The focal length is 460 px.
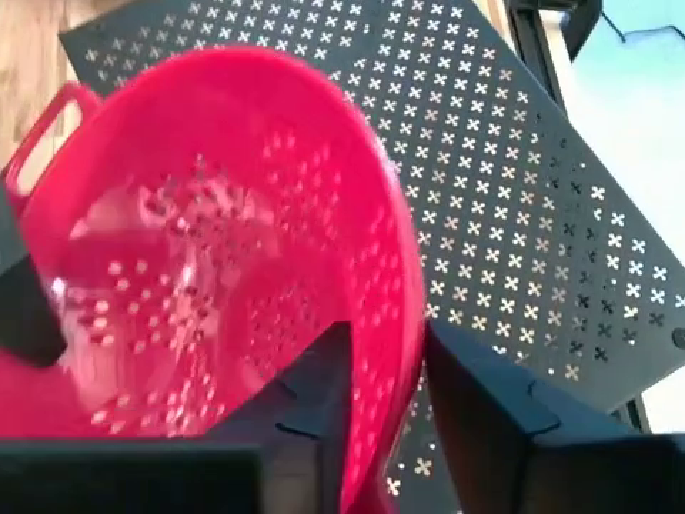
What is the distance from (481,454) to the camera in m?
0.07

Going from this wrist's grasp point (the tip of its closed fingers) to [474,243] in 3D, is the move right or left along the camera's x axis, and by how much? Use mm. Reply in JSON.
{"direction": "right", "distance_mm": 50}

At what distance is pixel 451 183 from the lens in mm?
226

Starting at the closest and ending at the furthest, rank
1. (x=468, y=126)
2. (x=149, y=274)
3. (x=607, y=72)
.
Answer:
(x=149, y=274)
(x=468, y=126)
(x=607, y=72)

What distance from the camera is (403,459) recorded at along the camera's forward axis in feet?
0.65

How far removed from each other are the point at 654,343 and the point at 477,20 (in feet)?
0.60

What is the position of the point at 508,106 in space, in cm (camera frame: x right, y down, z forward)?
(8.5, -7.7, 23.4)

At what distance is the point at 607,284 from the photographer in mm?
212

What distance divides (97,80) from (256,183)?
148 mm

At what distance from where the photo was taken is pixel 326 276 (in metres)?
0.14

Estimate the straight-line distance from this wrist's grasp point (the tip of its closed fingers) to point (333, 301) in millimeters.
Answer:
36

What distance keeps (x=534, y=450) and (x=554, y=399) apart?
0.01 metres

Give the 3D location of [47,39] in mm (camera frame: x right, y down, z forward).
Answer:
(-260, -192, 412)

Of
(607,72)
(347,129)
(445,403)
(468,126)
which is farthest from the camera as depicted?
(607,72)

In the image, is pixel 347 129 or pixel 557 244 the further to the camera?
pixel 557 244

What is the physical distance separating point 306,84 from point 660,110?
1544 millimetres

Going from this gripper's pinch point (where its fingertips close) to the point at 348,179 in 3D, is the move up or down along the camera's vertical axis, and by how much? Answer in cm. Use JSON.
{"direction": "up", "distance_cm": 4.0}

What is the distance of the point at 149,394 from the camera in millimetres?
169

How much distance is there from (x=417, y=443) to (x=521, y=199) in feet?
0.41

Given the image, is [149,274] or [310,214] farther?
[149,274]

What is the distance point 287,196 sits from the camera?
152 mm

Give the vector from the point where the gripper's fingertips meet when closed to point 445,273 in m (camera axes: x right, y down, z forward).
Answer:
(0.036, -0.011, 0.107)

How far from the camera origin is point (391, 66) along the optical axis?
24.3 centimetres

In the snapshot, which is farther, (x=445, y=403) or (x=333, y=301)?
(x=333, y=301)

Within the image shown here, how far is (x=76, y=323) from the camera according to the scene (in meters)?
0.17

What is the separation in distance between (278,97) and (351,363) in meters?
0.08

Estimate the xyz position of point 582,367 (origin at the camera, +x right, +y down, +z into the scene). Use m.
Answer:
(0.108, 0.049, 0.204)
